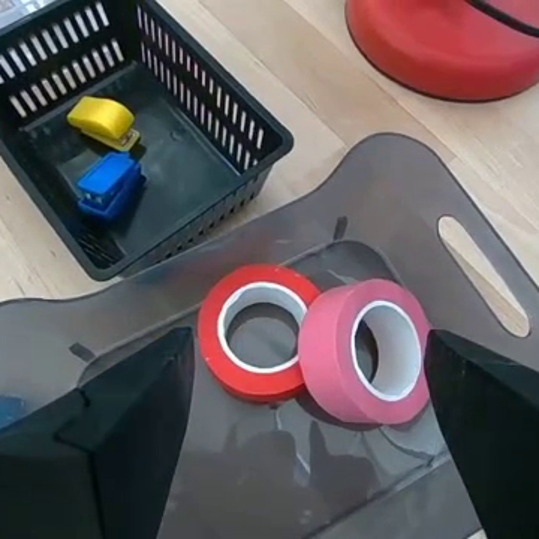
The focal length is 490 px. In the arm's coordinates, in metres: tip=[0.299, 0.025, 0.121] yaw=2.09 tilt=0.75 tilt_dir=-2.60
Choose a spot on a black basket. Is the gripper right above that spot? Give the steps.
Black basket: at (219, 111)
Going straight down, the gripper lands at: (295, 411)
Error right in the image ≈ -0.040 m
Error up in the image ≈ 0.153 m
Image right, in the arm's axes = (cos(yaw), sin(yaw)) = (cos(2.09), sin(2.09)) = (-0.496, 0.868)
Image up, in the arm's axes = (-sin(yaw), cos(yaw)) = (-0.868, -0.496)
Move = error right * image right + error up * image up = -0.040 * (-0.496, 0.868) + 0.153 * (-0.868, -0.496) = (-0.113, -0.111) m
New position = tip + move = (0.299, 0.025) + (-0.113, -0.111) = (0.186, -0.086) m
Length of the move = sqrt((-0.113)^2 + (-0.111)^2) = 0.158 m
Lined up (within 0.02 m)? 0.158 >= 0.02, so no
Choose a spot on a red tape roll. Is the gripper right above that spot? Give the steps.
Red tape roll: at (259, 333)
Going straight down, the gripper lands at: (295, 411)
Error right in the image ≈ -0.018 m
Error up in the image ≈ 0.038 m
Image right, in the arm's axes = (cos(yaw), sin(yaw)) = (cos(2.09), sin(2.09)) = (-0.496, 0.868)
Image up, in the arm's axes = (-sin(yaw), cos(yaw)) = (-0.868, -0.496)
Move = error right * image right + error up * image up = -0.018 * (-0.496, 0.868) + 0.038 * (-0.868, -0.496) = (-0.024, -0.034) m
New position = tip + move = (0.299, 0.025) + (-0.024, -0.034) = (0.275, -0.009) m
Length of the move = sqrt((-0.024)^2 + (-0.034)^2) = 0.042 m
Lined up (within 0.02 m)? 0.042 >= 0.02, so no
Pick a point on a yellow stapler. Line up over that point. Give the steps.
Yellow stapler: at (104, 122)
Going straight down, the gripper lands at: (295, 411)
Error right in the image ≈ -0.105 m
Error up in the image ≈ 0.152 m
Image right, in the arm's axes = (cos(yaw), sin(yaw)) = (cos(2.09), sin(2.09)) = (-0.496, 0.868)
Image up, in the arm's axes = (-sin(yaw), cos(yaw)) = (-0.868, -0.496)
Move = error right * image right + error up * image up = -0.105 * (-0.496, 0.868) + 0.152 * (-0.868, -0.496) = (-0.080, -0.167) m
New position = tip + move = (0.299, 0.025) + (-0.080, -0.167) = (0.219, -0.142) m
Length of the move = sqrt((-0.080)^2 + (-0.167)^2) = 0.185 m
Lined up before the move (within 0.02 m)? 0.185 >= 0.02, so no
